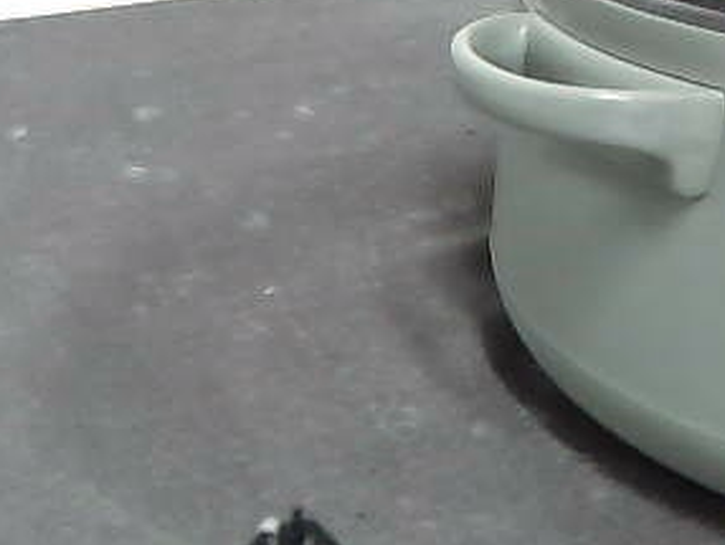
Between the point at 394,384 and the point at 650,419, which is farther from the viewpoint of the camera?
the point at 394,384

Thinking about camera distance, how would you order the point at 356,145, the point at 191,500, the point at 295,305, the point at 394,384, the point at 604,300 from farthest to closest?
the point at 356,145, the point at 295,305, the point at 394,384, the point at 191,500, the point at 604,300

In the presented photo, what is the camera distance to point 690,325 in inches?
10.86

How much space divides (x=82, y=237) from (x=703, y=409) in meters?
0.271

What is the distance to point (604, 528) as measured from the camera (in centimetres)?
30.8

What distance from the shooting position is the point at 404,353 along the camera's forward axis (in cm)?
38.4

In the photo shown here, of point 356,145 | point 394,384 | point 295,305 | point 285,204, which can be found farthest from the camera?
point 356,145

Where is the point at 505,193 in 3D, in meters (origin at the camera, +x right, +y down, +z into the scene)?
(0.042, -0.023, 0.343)

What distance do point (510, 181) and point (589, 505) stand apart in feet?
0.310

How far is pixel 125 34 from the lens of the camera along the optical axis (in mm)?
691

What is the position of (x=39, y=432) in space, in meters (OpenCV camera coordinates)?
(-0.100, 0.049, 0.347)

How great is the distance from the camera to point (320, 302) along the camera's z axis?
41.3cm

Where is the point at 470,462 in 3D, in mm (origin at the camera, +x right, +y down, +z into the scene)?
(31, 55, 333)

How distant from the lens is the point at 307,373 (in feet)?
1.227

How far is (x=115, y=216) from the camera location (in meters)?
0.477

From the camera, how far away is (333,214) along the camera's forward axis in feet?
1.559

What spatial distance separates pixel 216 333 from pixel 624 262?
0.162 metres

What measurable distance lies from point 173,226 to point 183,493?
6.66 inches

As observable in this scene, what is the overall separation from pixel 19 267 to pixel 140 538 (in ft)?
0.556

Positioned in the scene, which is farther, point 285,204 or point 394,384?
point 285,204

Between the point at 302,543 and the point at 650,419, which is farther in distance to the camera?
the point at 650,419

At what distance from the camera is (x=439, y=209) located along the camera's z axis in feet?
1.567

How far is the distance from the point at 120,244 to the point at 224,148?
0.333 feet
